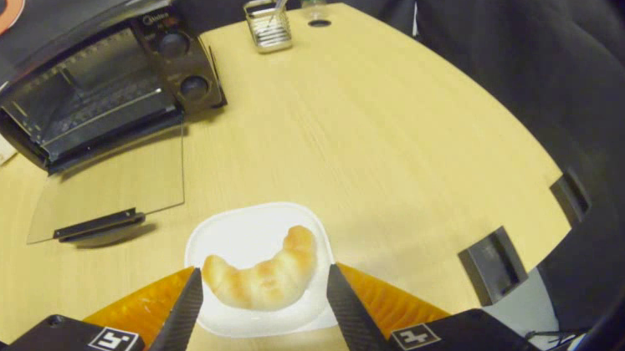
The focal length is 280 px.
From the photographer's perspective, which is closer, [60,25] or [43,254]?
[43,254]

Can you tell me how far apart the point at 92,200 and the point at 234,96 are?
0.903ft

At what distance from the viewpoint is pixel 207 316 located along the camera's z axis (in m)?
0.187

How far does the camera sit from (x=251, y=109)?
1.173 ft

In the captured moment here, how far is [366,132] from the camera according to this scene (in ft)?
1.036

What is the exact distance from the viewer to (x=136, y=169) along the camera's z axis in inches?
11.93

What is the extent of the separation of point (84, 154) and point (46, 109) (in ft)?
0.424

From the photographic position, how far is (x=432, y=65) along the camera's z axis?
1.308 ft

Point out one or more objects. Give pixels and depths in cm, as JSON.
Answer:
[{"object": "lowered door", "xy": [115, 182], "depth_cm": 29.1}, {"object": "oven", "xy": [103, 89], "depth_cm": 27.3}, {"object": "croissant", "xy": [262, 278], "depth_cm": 19.5}, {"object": "white square plate", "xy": [241, 241], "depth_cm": 23.7}, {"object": "wooden tabletop", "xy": [391, 136], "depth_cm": 31.0}, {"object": "cup", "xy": [268, 24], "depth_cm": 41.8}]

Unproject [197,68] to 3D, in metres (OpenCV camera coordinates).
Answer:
(-0.135, -0.151, 0.282)

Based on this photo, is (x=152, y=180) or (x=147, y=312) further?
(x=152, y=180)

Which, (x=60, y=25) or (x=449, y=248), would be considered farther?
(x=60, y=25)

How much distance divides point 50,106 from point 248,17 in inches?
16.14

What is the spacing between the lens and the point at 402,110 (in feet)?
1.099

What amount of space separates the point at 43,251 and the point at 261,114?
0.403 metres

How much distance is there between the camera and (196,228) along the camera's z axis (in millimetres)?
245

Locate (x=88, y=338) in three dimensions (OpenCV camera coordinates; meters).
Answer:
(-0.068, 0.064, 0.047)

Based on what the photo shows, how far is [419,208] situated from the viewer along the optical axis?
0.827 feet
